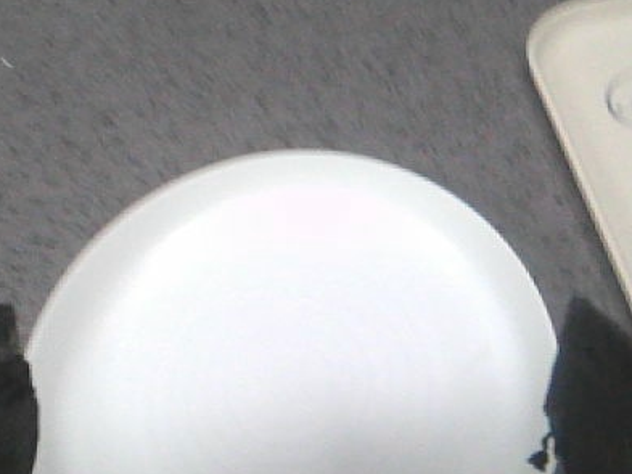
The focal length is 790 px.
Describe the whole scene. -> A large, round white dish with a raised rim lies on a dark grey, speckled surface. Part of a cream-colored object with rounded corners shows at the upper right, and dark gripper parts appear at the lower left and right edges.
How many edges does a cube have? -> Twelve edges
Looking at this photo, what's the depth of the surface at (41, 262)? -> About 32.5 cm.
Say whether the white plate at pixel (293, 376) is located less than 10 cm from the camera that shot this. -> No.
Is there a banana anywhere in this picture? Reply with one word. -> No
Which is nearer to us in this shot, the surface at (426, 71) or the surface at (121, 224)? -> The surface at (121, 224).
Between the white plate at pixel (293, 376) and the surface at (102, 183), how far is it? -> About 12.4 cm.
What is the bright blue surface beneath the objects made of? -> The surface isn't bright blue; it is a dark grey, speckled one that looks like carpet.
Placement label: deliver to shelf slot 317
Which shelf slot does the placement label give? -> Slot 317
